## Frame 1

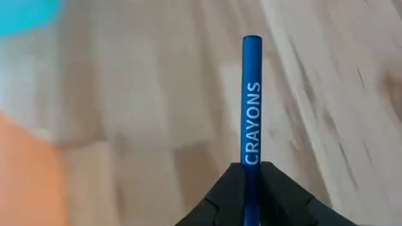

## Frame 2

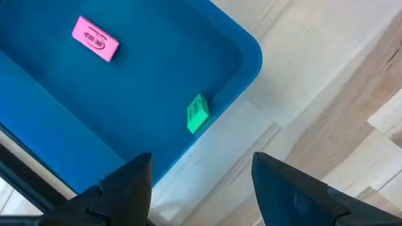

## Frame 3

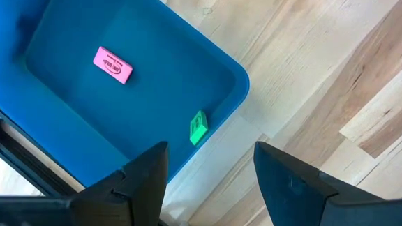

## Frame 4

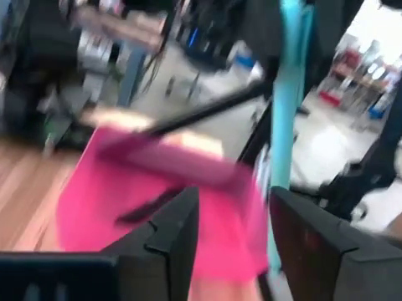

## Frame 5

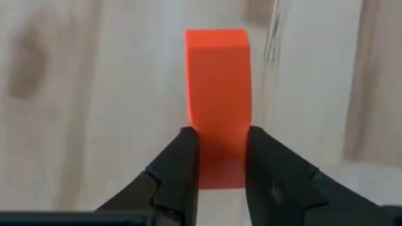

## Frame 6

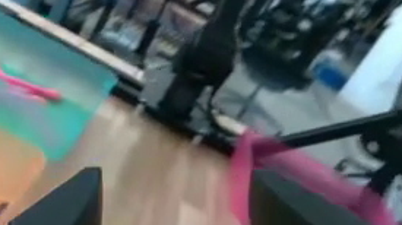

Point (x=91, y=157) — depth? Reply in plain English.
Point (x=91, y=157) sits about 58.9 centimeters away.
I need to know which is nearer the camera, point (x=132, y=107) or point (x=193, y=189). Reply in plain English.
It looks like point (x=193, y=189) is nearer.
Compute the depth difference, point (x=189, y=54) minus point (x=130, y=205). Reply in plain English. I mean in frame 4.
Point (x=189, y=54) is 188.7 centimeters farther back.
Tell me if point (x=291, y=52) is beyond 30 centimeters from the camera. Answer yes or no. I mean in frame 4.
no
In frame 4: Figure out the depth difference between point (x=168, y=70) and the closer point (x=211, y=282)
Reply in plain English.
That's about 322.0 centimeters.
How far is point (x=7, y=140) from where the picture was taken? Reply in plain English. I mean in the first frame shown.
It's about 21.7 centimeters away.
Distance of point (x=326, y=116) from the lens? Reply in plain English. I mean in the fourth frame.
Maybe 458.0 centimeters.
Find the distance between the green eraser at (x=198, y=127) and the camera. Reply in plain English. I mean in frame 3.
The green eraser at (x=198, y=127) sits about 21.4 centimeters away.
